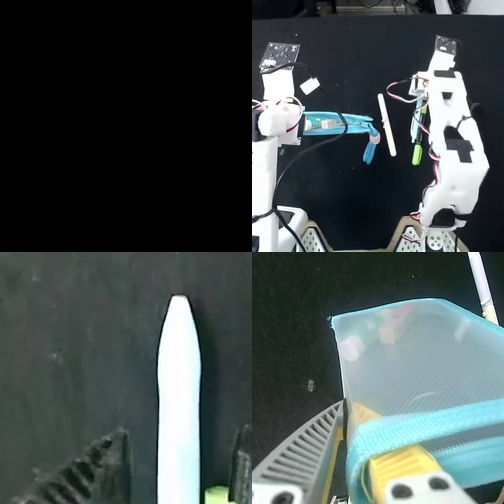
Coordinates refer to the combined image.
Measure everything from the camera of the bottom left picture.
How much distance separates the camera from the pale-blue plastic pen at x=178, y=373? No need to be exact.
13 cm.

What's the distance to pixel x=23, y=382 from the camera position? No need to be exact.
15 cm.

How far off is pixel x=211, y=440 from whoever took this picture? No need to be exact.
14 cm.

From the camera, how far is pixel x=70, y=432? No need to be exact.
15 cm.

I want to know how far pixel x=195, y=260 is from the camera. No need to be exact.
14 cm.

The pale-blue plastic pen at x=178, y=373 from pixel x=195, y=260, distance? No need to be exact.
3 cm.

